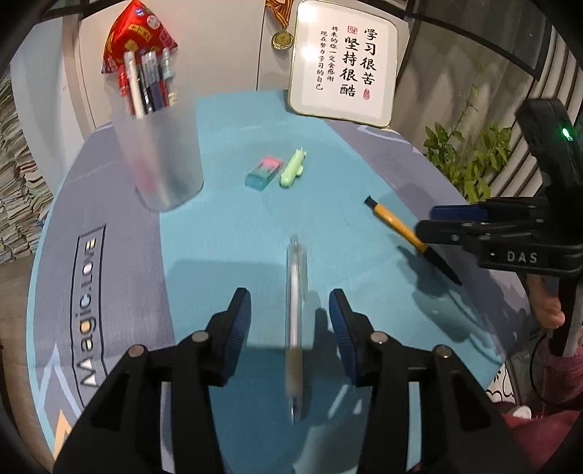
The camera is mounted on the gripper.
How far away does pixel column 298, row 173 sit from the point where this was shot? 227 millimetres
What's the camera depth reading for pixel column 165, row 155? 143 millimetres
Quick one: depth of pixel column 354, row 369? 65 millimetres
